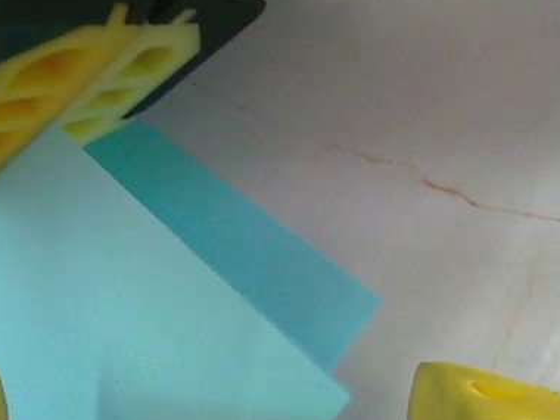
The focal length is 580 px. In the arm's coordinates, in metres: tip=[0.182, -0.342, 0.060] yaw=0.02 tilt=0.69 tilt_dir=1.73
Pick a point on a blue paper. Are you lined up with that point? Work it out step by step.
Blue paper: at (161, 404)
Spot straight below the gripper: (218, 380)
Error right in the image ≈ -0.011 m
Error up in the image ≈ -0.005 m
Image right, in the arm's axes = (cos(yaw), sin(yaw)) = (cos(0.02), sin(0.02)) = (1.000, 0.020)
Image up, in the arm's axes = (-sin(yaw), cos(yaw)) = (-0.020, 1.000)
Move = error right × image right + error up × image up = -0.011 × (1.000, 0.020) + (-0.005) × (-0.020, 1.000) = (-0.011, -0.005) m
Target = tip + move = (0.182, -0.342) + (-0.011, -0.005) = (0.171, -0.347) m
Distance to move = √((-0.011)² + (-0.005)²) = 0.012 m
Lined up (within 0.02 m)? 0.012 < 0.02, so yes
